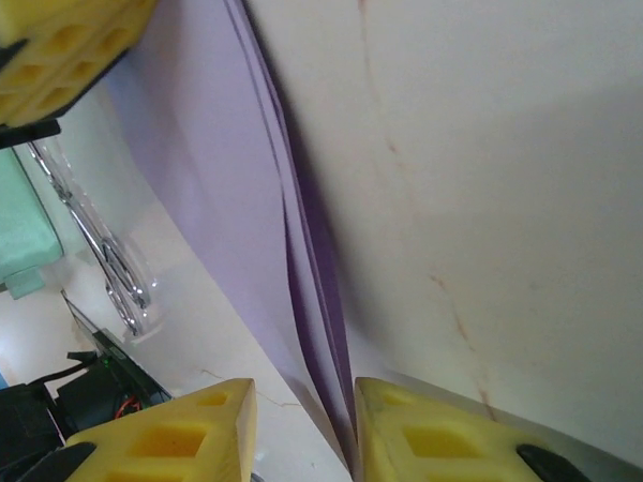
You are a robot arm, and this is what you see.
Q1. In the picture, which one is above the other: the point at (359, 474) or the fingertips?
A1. The fingertips.

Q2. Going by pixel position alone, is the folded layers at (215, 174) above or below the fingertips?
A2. Above.

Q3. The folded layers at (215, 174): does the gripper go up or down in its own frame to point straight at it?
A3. Up.

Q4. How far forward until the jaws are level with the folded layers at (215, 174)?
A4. 3.9 cm.

